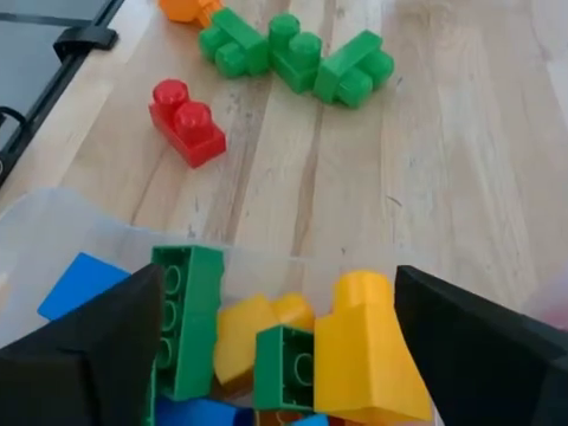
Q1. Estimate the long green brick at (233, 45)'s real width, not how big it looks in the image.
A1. 6.1 cm

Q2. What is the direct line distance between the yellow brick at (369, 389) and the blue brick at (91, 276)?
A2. 14.7 cm

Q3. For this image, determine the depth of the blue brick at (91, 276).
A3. 20.2 cm

